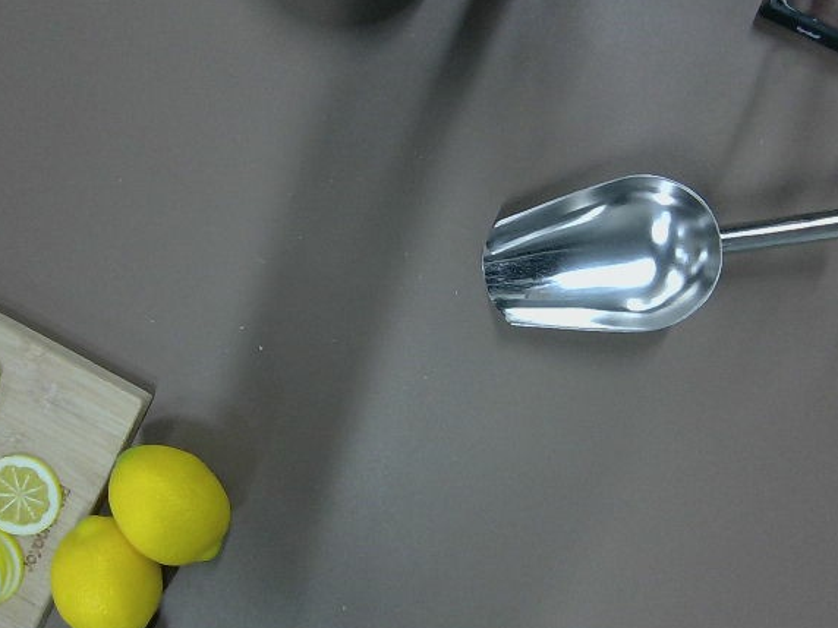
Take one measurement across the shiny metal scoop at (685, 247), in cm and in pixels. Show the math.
Actual size ≈ 8.1 cm
Opposite edges: (664, 178), (703, 302)
Size in the image = √((703 - 664)² + (302 - 178)²) = 130 px
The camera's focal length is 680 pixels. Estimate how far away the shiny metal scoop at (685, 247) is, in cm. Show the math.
Depth = focal length × actual size / size in the image = 680 × 8.1 / 130 = 42.4 cm
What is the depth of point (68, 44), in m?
0.468
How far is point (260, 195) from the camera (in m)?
0.471
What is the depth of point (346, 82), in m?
0.462
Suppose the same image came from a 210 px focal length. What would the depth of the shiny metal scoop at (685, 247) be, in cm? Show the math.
Depth = focal length × actual size / size in the image = 210 × 8.1 / 130 = 13.1 cm
